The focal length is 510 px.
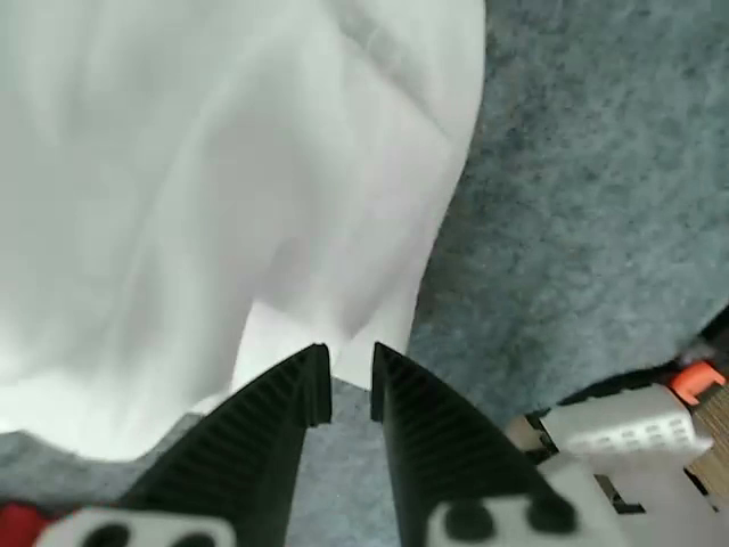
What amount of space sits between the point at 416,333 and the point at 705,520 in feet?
0.520

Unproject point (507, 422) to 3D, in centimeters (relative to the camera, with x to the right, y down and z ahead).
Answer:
(5.9, 6.0, 21.1)

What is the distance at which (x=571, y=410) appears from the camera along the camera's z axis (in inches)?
8.25

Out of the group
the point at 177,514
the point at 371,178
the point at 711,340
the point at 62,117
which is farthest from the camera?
the point at 711,340

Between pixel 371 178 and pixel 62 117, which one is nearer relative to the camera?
pixel 62 117

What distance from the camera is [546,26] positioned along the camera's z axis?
0.119 metres

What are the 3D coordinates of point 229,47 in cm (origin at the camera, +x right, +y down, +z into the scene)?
(-2.8, -4.7, 10.7)

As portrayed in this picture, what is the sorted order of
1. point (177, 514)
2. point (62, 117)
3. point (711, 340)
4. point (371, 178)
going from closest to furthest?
point (177, 514) < point (62, 117) < point (371, 178) < point (711, 340)

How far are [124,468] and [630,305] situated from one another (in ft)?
0.612

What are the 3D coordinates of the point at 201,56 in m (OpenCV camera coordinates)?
(-0.034, -0.045, 0.107)

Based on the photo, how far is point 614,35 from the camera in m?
0.124

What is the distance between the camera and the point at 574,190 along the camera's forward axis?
0.490ft

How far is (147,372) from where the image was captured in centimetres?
15.1

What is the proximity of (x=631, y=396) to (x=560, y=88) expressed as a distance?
0.467 ft

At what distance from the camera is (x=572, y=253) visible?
164mm

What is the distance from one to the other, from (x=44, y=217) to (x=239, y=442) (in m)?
0.072

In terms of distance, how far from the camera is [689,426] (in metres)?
0.216

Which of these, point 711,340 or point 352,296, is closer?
point 352,296

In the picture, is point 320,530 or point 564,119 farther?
point 320,530

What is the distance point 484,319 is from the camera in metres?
0.173

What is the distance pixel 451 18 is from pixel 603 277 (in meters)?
0.103

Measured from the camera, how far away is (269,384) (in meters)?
0.111

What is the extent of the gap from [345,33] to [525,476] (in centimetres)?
9.4
